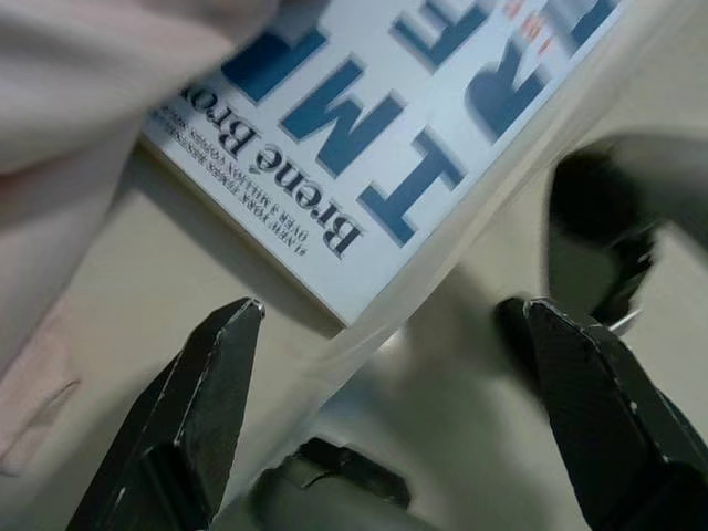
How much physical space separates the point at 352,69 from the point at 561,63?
0.098 metres

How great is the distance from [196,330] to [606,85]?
0.222 metres

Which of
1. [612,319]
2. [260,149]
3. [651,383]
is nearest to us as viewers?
[651,383]

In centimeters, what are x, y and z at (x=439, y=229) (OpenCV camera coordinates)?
(3.0, -1.3, 16.8)

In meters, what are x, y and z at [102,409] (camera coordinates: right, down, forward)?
(-0.073, 0.042, 0.129)

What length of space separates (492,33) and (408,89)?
0.160ft

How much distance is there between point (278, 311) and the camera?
0.152 meters

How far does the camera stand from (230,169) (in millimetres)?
146

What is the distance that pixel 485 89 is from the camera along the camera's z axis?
0.588 feet

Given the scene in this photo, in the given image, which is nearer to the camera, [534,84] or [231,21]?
[231,21]

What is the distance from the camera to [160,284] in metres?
0.141

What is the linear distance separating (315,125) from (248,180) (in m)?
0.031

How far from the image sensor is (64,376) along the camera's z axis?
0.123m

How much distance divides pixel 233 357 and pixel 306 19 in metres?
0.125

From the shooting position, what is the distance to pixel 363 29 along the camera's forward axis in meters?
0.165

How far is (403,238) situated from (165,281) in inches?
3.18

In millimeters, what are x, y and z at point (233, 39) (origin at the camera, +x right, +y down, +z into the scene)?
(-33, -60, 120)

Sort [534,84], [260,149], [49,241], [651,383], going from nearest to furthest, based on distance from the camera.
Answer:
[651,383] < [49,241] < [260,149] < [534,84]

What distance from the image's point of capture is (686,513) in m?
0.065

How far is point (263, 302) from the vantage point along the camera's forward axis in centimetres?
15.1

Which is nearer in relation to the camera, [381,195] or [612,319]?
[381,195]

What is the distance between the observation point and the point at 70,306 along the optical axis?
12.7cm

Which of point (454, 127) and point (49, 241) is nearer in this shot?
point (49, 241)
